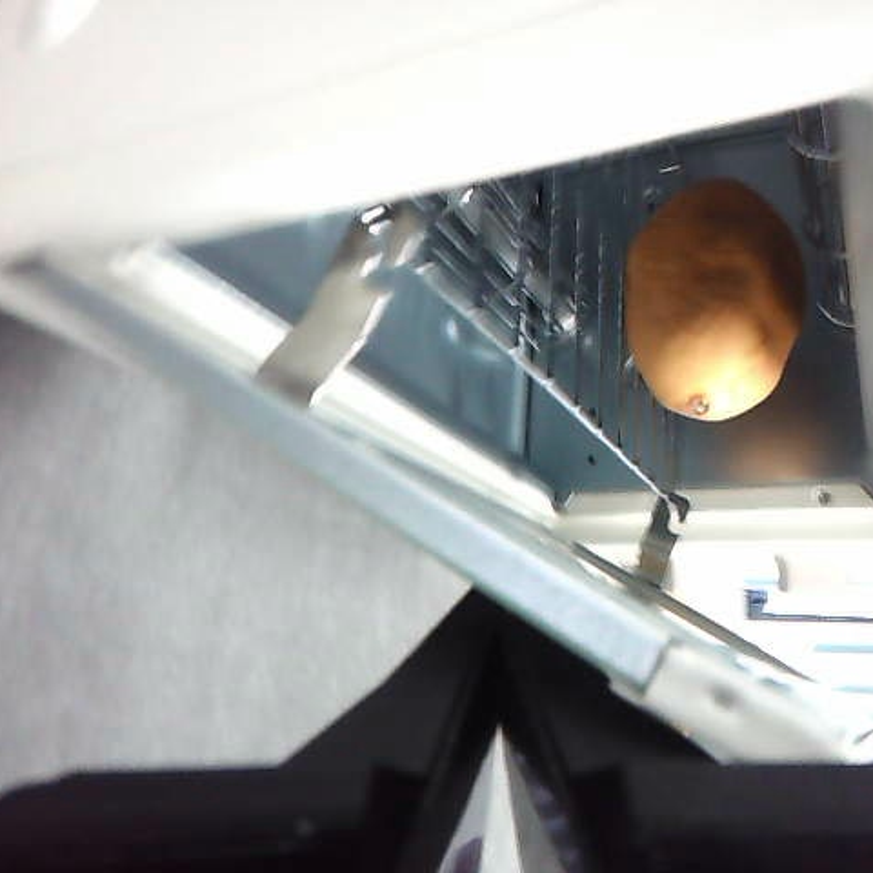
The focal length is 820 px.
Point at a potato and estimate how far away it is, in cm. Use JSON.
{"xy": [713, 301], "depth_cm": 26.0}
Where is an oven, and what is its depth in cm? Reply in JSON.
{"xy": [446, 75], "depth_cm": 10.1}
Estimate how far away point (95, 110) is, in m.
0.13
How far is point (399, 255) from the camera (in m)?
0.14
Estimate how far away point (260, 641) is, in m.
0.27
